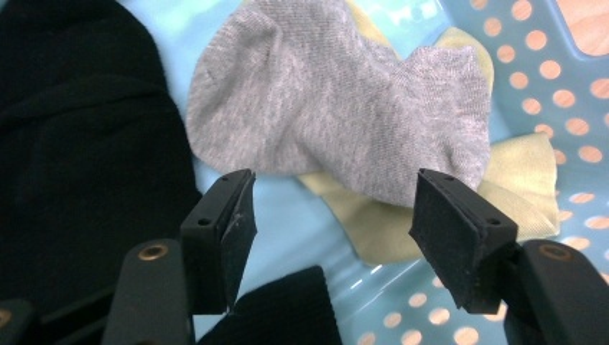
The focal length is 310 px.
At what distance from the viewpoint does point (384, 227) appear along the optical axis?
150 millimetres

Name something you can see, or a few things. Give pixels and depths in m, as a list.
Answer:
- pale yellow cloth [523, 187]: 0.146 m
- grey sock [345, 108]: 0.126 m

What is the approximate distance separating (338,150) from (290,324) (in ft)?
0.270

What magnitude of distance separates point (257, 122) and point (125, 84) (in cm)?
5.4

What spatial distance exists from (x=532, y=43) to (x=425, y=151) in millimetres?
82

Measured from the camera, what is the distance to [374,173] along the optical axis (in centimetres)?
12.1

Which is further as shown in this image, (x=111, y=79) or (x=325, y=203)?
(x=325, y=203)

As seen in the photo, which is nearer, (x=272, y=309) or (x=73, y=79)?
(x=73, y=79)

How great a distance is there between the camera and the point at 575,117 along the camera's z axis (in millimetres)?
143

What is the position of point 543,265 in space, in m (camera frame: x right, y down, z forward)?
(0.047, 0.018, 0.061)

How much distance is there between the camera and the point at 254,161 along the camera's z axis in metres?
0.139

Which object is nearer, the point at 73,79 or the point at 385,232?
the point at 73,79

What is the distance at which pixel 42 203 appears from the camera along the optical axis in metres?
0.118

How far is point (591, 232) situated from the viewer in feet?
0.409

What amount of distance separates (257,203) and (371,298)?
0.076 metres

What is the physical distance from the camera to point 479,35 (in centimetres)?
16.1

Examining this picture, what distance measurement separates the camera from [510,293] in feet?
0.221

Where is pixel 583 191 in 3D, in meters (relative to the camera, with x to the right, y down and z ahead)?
(0.132, 0.009, 0.146)
